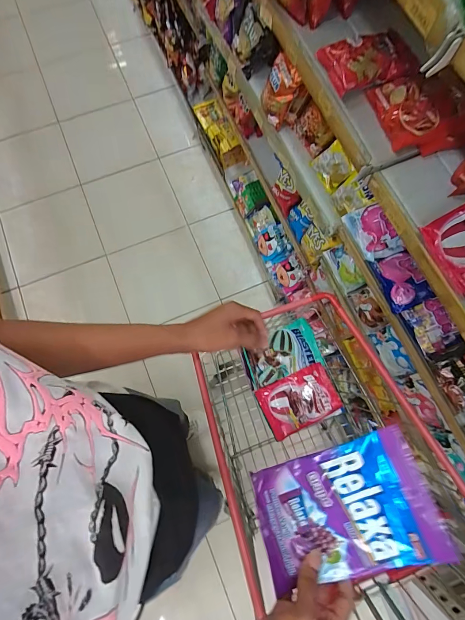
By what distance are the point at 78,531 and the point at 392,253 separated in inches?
28.33

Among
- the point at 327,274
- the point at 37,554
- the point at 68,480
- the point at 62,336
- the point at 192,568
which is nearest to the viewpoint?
the point at 37,554

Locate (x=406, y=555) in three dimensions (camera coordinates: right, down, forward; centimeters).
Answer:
(18.8, 26.5, 35.5)

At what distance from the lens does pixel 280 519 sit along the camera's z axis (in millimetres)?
389

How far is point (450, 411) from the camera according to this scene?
66.8 cm

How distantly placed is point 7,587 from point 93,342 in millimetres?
228

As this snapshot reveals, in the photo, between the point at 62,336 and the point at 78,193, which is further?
the point at 78,193

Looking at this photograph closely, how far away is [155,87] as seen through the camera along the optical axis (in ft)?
5.662

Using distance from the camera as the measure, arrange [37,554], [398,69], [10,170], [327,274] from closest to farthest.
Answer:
[37,554], [398,69], [327,274], [10,170]

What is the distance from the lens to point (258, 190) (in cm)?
131.9

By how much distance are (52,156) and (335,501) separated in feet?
6.466

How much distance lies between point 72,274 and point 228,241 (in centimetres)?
71.5

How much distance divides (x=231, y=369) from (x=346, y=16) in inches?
33.72

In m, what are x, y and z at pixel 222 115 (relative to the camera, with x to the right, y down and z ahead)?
(-0.045, -0.838, 1.420)

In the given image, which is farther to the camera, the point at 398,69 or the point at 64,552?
the point at 398,69

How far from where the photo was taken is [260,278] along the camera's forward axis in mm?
1442

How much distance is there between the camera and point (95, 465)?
1.036 feet

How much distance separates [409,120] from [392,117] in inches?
1.15

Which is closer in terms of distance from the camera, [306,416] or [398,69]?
[398,69]

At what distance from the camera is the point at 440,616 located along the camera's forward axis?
2.293 ft

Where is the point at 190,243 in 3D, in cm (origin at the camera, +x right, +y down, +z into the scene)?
(-19.3, -30.9, 151.6)

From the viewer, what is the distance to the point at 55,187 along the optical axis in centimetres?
162.6

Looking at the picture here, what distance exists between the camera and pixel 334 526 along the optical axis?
1.217ft
